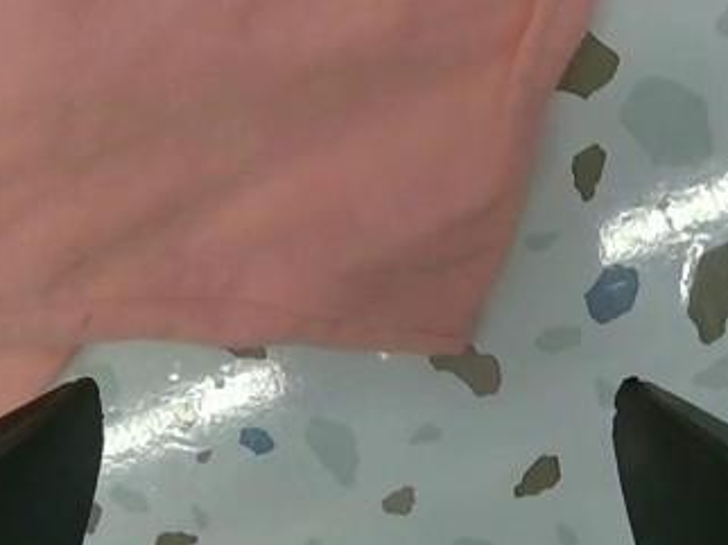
Give the depth of the spot at (66, 310) relative to the camera.
A. 0.444 m
B. 0.825 m
C. 0.239 m
D. 0.129 m
C
So which is further, the spot at (432, 376) or the spot at (620, 430)?
A. the spot at (432, 376)
B. the spot at (620, 430)
A
What's the distance from my viewpoint to the spot at (120, 152)?
A. 0.072 m
B. 0.155 m
C. 0.227 m
D. 0.106 m
C
What distance separates the spot at (521, 202) from the camera?
A. 0.436 m
B. 0.220 m
B
Camera-to-spot at (494, 426) range?
A. 0.102 m
B. 0.235 m
C. 0.067 m
D. 0.155 m
B
Compute the norm of the vector from the spot at (14, 98) to the spot at (120, 152).
A. 0.007 m
B. 0.064 m
C. 0.014 m
D. 0.030 m
D
How far from the camera would you say the spot at (14, 98) is?
A. 0.226 m
B. 0.333 m
A
